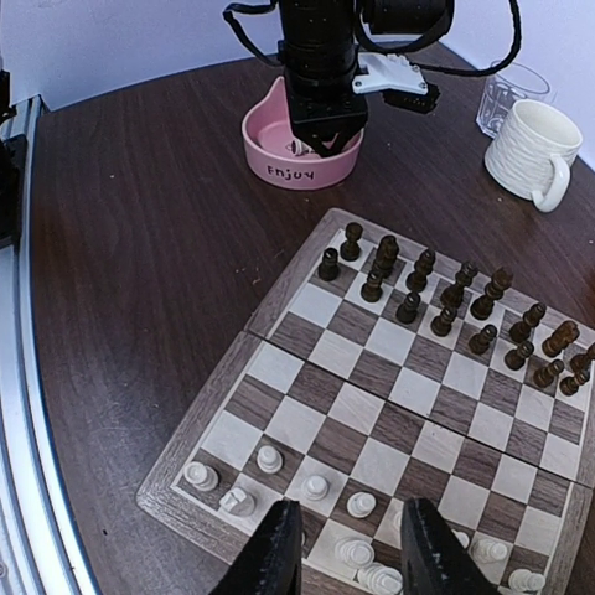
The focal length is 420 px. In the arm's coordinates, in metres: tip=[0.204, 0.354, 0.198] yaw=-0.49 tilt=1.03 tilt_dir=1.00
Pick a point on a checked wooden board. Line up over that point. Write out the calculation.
Checked wooden board: at (373, 403)
Going straight down, the gripper lands at: (318, 540)
Gap right in the picture ≈ 0.037 m
Gap up in the picture ≈ 0.091 m
Picture right, in the arm's axes = (cos(yaw), sin(yaw)) = (cos(-0.49), sin(-0.49)) = (0.882, -0.471)
Picture up, in the arm's axes = (-sin(yaw), cos(yaw)) = (0.471, 0.882)
Move = gap right × picture right + gap up × picture up = 0.037 × (0.882, -0.471) + 0.091 × (0.471, 0.882) = (0.075, 0.063) m
Target = tip + move = (0.204, 0.354) + (0.075, 0.063) = (0.279, 0.417) m
Distance to move = √(0.075² + 0.063²) = 0.098 m
Lined up already (within 0.02 m)? 0.098 ≥ 0.02, so no
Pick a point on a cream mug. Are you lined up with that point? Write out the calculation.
Cream mug: at (531, 155)
Going straight down, the gripper lands at: (318, 540)
Gap right in the picture ≈ 0.218 m
Gap up in the picture ≈ 0.348 m
Picture right, in the arm's axes = (cos(yaw), sin(yaw)) = (cos(-0.49), sin(-0.49)) = (0.882, -0.471)
Picture up, in the arm's axes = (-sin(yaw), cos(yaw)) = (0.471, 0.882)
Move = gap right × picture right + gap up × picture up = 0.218 × (0.882, -0.471) + 0.348 × (0.471, 0.882) = (0.356, 0.204) m
Target = tip + move = (0.204, 0.354) + (0.356, 0.204) = (0.560, 0.558) m
Distance to move = √(0.356² + 0.204²) = 0.410 m
Lined up (within 0.02 m)? 0.410 ≥ 0.02, so no
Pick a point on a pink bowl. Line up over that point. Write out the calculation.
Pink bowl: at (280, 170)
Going straight down, the gripper lands at: (318, 540)
Gap right in the picture ≈ -0.044 m
Gap up in the picture ≈ 0.313 m
Picture right, in the arm's axes = (cos(yaw), sin(yaw)) = (cos(-0.49), sin(-0.49)) = (0.882, -0.471)
Picture up, in the arm's axes = (-sin(yaw), cos(yaw)) = (0.471, 0.882)
Move = gap right × picture right + gap up × picture up = -0.044 × (0.882, -0.471) + 0.313 × (0.471, 0.882) = (0.109, 0.297) m
Target = tip + move = (0.204, 0.354) + (0.109, 0.297) = (0.313, 0.651) m
Distance to move = √(0.109² + 0.297²) = 0.316 m
Lined up already (within 0.02 m)? 0.316 ≥ 0.02, so no
